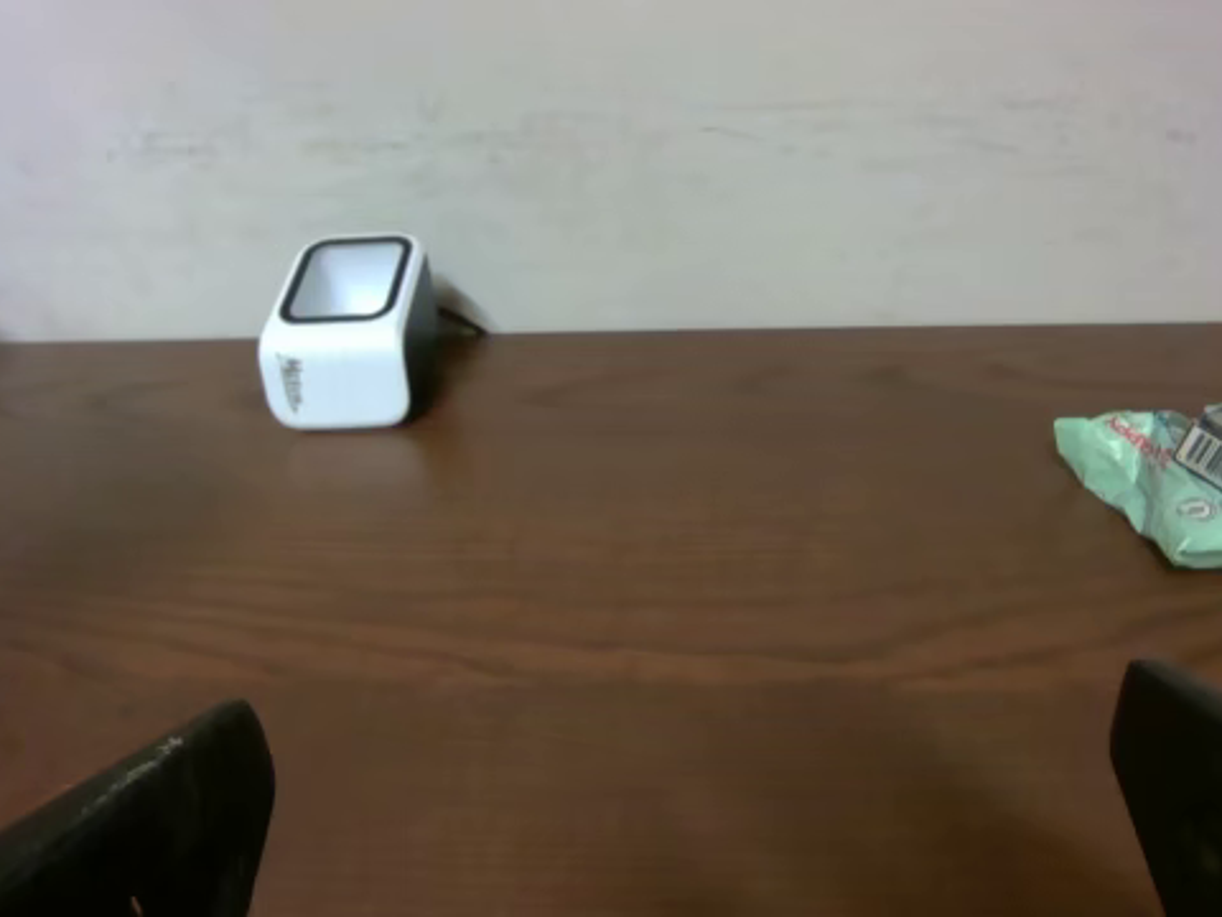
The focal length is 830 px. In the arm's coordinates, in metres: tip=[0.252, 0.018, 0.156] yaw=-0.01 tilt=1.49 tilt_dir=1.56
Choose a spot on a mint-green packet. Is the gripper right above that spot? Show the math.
Mint-green packet: pixel (1116, 447)
Where the gripper would land: below the image
Gap right in the image ≈ 0.212 m
Gap up in the image ≈ 0.288 m
Image right, in the arm's axes = (cos(yaw), sin(yaw)) = (cos(-0.01), sin(-0.01)) = (1.000, -0.010)
Image up, in the arm's axes = (-sin(yaw), cos(yaw)) = (0.010, 1.000)
Move = gap right * image right + gap up * image up = 0.212 * (1.000, -0.010) + 0.288 * (0.010, 1.000) = (0.215, 0.286) m
Target = tip + move = (0.252, 0.018) + (0.215, 0.286) = (0.467, 0.304) m
Distance to move = sqrt(0.215^2 + 0.286^2) = 0.358 m
Lined up (within 0.02 m)? 0.358 >= 0.02, so no
